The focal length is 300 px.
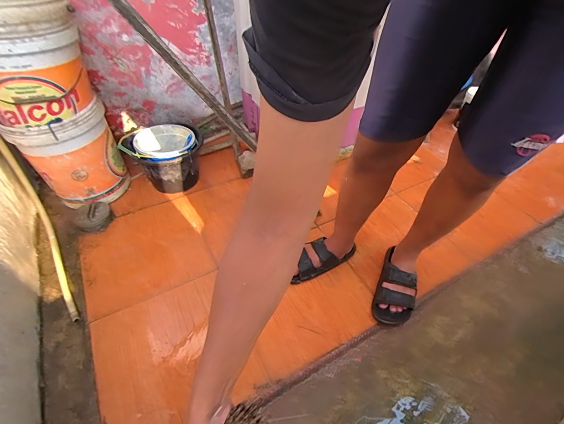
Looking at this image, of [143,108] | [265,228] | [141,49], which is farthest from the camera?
[143,108]

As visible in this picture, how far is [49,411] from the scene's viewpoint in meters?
0.72

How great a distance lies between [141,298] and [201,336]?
241mm

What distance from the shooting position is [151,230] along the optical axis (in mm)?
1118

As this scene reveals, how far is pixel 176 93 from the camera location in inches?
53.17

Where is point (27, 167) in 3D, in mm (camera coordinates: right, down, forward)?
(-930, -162, 1108)

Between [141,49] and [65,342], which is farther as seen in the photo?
[141,49]

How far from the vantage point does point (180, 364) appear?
2.630ft

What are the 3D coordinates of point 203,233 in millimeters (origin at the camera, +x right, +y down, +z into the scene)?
(-289, 78, 1118)

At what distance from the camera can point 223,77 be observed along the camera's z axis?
1167mm

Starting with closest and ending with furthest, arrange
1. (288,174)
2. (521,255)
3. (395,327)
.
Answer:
(288,174) → (395,327) → (521,255)

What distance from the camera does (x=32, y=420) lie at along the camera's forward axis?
2.181 feet

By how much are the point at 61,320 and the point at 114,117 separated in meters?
0.80

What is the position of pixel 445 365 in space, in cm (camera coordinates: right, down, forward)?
(45.2, 42.5, 84.0)

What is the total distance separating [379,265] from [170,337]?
72.7 centimetres

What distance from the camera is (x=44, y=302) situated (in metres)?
0.90

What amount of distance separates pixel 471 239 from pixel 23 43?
58.05 inches

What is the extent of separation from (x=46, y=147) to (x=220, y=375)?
3.044 ft

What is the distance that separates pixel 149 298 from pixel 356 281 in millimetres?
659

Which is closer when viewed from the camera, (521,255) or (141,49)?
(521,255)

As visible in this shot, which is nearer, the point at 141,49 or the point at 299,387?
the point at 299,387

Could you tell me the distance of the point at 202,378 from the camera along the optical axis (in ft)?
1.26

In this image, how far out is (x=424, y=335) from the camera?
35.17 inches
